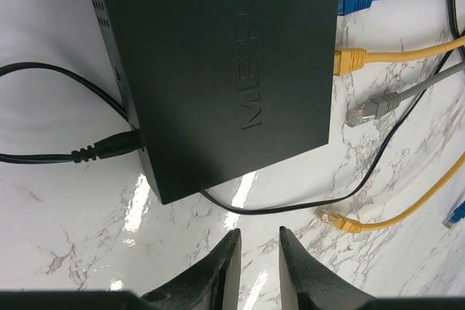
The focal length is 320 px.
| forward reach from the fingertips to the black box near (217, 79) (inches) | 1.4 |
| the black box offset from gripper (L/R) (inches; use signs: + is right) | -0.6 |
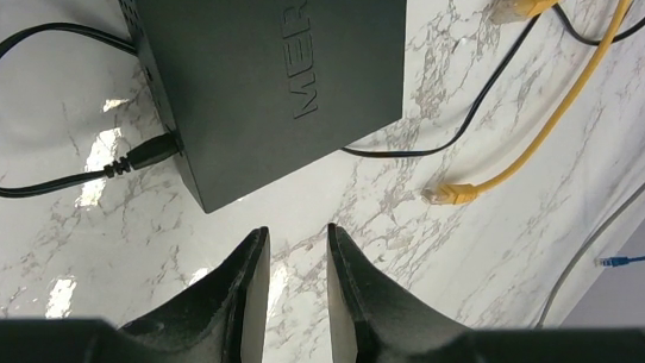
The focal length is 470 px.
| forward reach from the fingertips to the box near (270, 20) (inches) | 2.2 |
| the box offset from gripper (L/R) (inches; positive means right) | -0.3 |
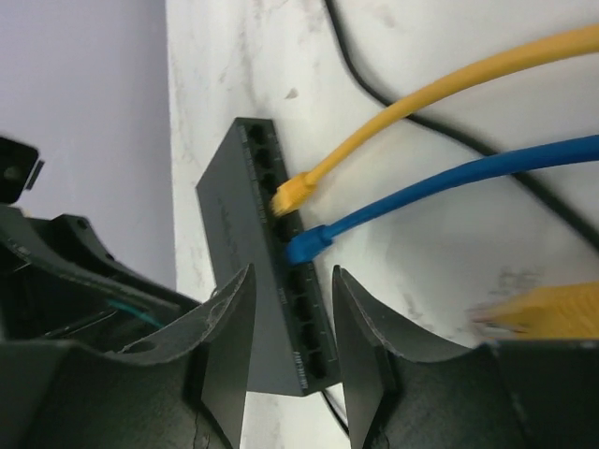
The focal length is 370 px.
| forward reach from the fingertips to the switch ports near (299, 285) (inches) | 0.9 |
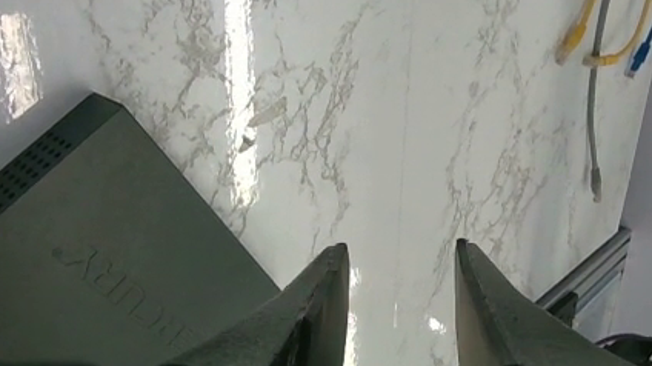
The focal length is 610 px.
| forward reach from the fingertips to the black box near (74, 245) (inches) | 1.7 |
